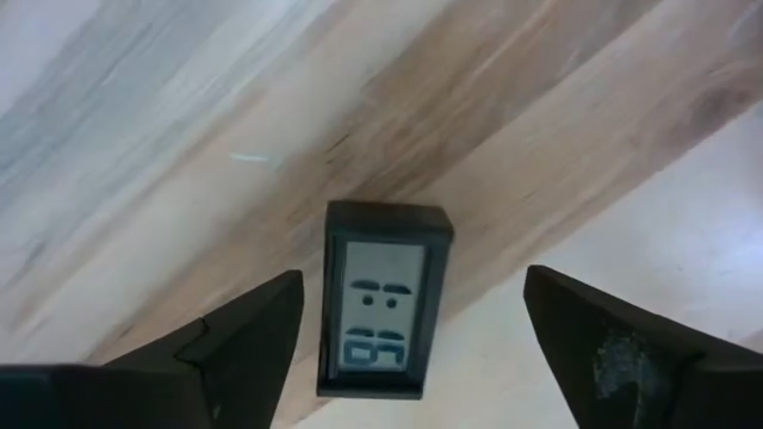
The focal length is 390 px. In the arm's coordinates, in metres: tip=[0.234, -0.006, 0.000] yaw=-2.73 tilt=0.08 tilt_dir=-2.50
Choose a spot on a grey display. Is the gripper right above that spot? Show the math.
Grey display: at (384, 297)
Where the gripper would land: (419, 285)
Error right in the image ≈ -0.011 m
Error up in the image ≈ 0.000 m
Image right, in the arm's axes = (cos(yaw), sin(yaw)) = (cos(-2.73), sin(-2.73)) = (-0.916, -0.400)
Image up, in the arm's axes = (-sin(yaw), cos(yaw)) = (0.400, -0.916)
Move = error right * image right + error up * image up = -0.011 * (-0.916, -0.400) + 0.000 * (0.400, -0.916) = (0.010, 0.004) m
Goal = tip + move = (0.234, -0.006) + (0.010, 0.004) = (0.244, -0.002) m
Distance to move = sqrt(0.010^2 + 0.004^2) = 0.011 m
Lined up (within 0.02 m)? 0.011 < 0.02, so yes
